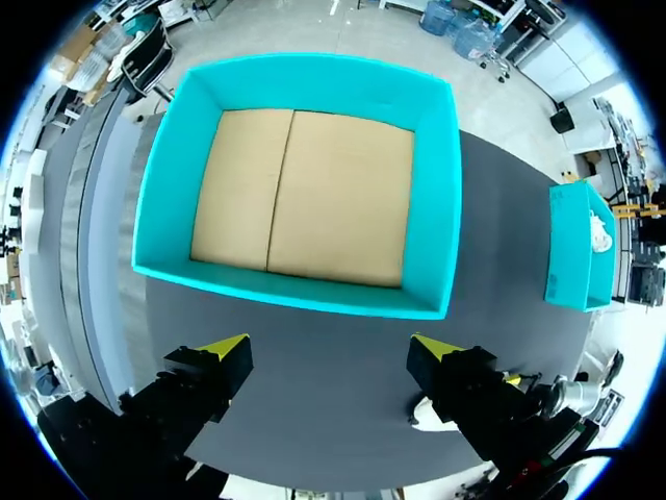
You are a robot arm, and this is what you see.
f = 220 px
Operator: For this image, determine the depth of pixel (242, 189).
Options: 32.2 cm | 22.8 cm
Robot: 32.2 cm
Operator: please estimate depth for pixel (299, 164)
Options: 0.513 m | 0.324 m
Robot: 0.324 m
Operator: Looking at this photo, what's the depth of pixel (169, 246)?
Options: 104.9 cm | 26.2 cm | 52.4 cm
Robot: 26.2 cm
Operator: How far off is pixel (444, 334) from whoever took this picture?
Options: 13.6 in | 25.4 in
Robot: 13.6 in
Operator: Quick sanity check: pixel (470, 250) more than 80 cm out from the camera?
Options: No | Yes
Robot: No
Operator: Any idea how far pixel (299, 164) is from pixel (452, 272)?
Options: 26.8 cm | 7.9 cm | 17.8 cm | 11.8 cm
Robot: 26.8 cm
